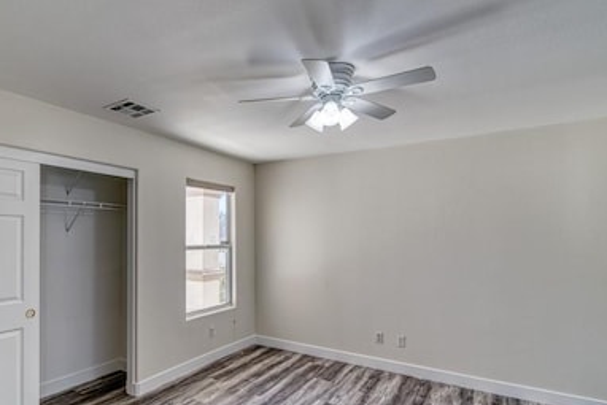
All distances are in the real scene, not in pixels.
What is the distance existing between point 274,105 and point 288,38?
3.19ft

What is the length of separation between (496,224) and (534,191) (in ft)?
1.38

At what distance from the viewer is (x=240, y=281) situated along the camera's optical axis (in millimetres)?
4874

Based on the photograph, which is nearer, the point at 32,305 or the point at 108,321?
the point at 32,305

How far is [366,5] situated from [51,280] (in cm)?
345

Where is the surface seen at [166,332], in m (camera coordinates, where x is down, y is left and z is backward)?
(1.36, 1.45, -3.59)

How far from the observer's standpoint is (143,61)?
82.6 inches

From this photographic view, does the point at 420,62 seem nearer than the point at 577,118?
Yes

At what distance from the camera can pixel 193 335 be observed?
156 inches

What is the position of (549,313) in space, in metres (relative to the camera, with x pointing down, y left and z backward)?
(1.05, -2.16, -3.75)

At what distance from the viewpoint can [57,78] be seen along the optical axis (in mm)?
2236

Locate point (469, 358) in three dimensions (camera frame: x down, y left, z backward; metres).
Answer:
(1.60, -1.61, -3.98)

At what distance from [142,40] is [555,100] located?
2963 mm

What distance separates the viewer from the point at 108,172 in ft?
10.3

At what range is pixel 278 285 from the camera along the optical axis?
5.00 m

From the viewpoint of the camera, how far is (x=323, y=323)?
4672mm

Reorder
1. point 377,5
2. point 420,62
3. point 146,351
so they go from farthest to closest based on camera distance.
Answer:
1. point 146,351
2. point 420,62
3. point 377,5

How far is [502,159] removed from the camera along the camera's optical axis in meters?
4.03

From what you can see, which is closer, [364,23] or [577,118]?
[364,23]

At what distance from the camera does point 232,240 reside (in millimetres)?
4847

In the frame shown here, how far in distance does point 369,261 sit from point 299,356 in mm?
1507

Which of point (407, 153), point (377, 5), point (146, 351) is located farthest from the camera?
point (407, 153)

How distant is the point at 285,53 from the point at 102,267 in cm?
304
